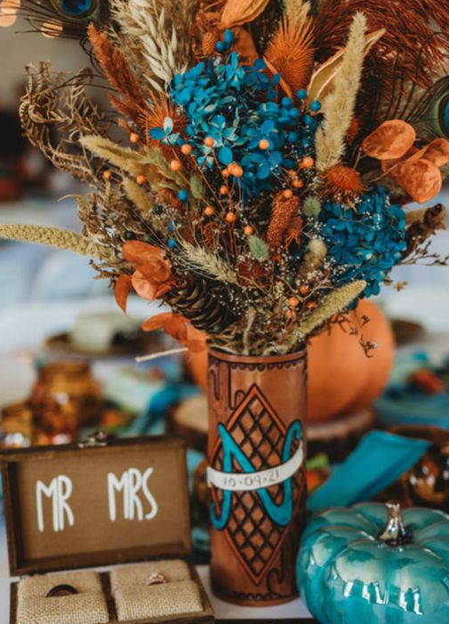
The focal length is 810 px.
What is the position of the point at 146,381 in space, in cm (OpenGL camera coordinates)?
(-15, -14, -157)

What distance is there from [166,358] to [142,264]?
1151 millimetres

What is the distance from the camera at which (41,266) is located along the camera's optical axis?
11.9ft

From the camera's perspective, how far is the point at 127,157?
30.7 inches

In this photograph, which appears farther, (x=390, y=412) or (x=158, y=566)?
(x=390, y=412)

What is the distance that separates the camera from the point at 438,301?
2.41 metres

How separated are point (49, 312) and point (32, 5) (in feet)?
5.08

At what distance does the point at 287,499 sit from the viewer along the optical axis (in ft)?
2.91

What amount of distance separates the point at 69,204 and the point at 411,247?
500 cm

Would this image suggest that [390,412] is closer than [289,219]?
No

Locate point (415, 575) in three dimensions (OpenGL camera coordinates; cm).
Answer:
(18, -25, -77)

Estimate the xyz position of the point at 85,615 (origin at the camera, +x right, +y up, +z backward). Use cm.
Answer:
(-13, -29, -78)

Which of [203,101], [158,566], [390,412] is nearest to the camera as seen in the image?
[203,101]

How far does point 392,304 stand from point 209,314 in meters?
1.81

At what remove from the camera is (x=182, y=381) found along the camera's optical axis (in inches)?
64.7

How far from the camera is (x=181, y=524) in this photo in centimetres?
95

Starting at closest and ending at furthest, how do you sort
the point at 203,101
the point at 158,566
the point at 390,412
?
the point at 203,101, the point at 158,566, the point at 390,412

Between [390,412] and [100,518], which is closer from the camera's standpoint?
[100,518]

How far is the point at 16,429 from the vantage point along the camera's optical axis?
1.21 m

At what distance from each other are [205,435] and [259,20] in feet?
2.07

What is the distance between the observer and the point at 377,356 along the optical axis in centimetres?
128

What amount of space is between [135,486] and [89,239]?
0.31 m

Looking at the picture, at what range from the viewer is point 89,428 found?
1404 mm
